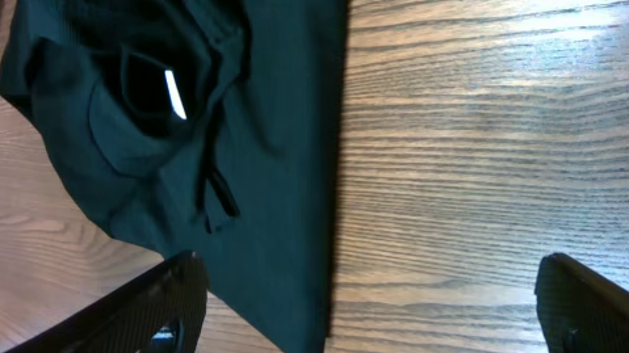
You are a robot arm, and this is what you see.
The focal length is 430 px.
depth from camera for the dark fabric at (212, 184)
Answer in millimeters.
I'd say 262 mm.
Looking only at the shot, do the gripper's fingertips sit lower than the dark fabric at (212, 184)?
Yes.
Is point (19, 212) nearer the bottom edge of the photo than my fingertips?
No.
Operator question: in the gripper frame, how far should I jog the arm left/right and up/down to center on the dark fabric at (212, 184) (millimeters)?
To center the dark fabric at (212, 184) on the tool axis, the gripper moves 99 mm to the left and 74 mm down.
